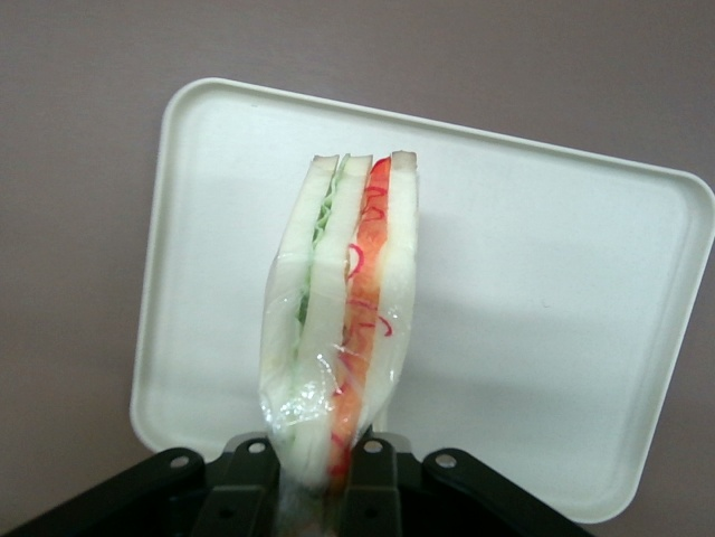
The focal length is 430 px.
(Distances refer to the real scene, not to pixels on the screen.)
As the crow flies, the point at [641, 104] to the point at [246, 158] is 27.2 cm.
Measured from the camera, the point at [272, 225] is 30.1 cm away.
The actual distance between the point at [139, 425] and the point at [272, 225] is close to 17.4 cm.
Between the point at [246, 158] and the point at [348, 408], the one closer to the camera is the point at [348, 408].
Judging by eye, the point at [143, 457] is 32.6 cm from the camera.
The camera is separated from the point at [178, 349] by 31.2 cm.
